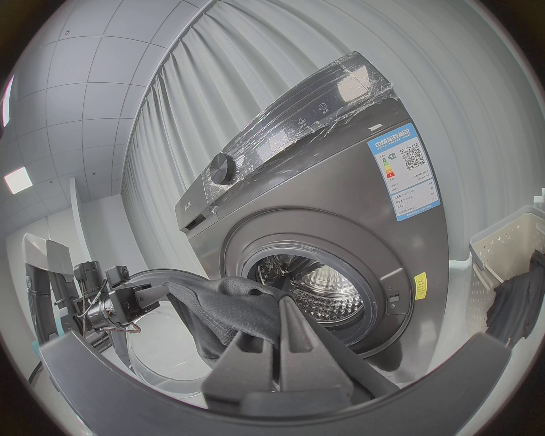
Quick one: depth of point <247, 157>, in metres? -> 0.237
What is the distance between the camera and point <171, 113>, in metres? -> 1.083
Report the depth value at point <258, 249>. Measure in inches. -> 11.8
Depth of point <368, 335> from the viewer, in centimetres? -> 22.9
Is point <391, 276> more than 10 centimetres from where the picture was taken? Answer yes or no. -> yes
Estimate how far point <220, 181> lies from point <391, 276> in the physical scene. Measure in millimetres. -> 338
